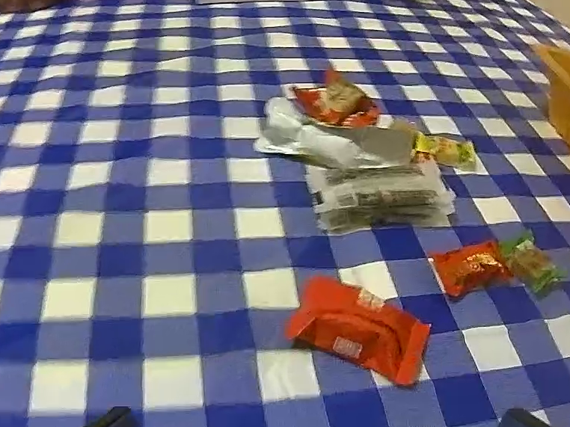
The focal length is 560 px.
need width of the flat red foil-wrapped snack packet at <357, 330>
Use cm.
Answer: about 3.4 cm
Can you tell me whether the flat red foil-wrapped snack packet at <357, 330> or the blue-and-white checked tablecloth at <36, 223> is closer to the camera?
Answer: the flat red foil-wrapped snack packet
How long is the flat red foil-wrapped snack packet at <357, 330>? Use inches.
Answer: about 2.6 in
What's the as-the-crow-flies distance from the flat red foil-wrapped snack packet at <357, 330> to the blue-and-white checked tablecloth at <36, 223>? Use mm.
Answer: about 205 mm
